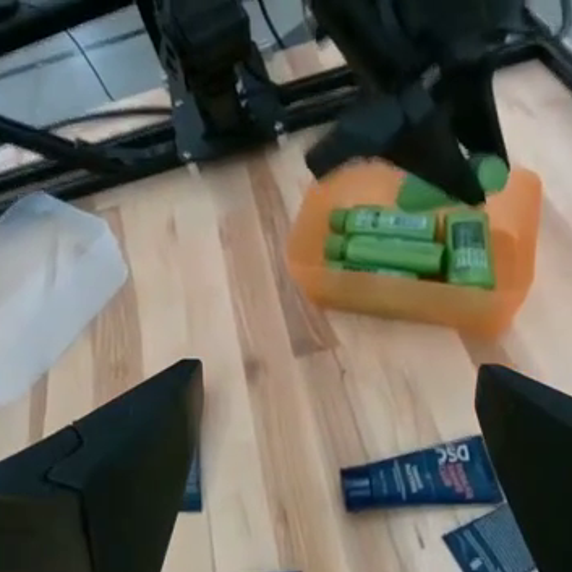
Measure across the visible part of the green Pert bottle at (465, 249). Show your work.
True size: about 3.6 cm
Edges: (448, 249), (490, 249)
Apparent size = 490 - 448 = 42 px
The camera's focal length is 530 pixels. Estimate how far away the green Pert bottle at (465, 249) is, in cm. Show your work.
Distance = focal length * true size / apparent size = 530 * 3.6 / 42 = 45.4 cm
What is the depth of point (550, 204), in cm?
47.9
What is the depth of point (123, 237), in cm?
56.7
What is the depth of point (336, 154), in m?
0.278
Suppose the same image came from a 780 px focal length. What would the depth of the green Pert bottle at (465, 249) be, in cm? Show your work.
Distance = focal length * true size / apparent size = 780 * 3.6 / 42 = 66.9 cm
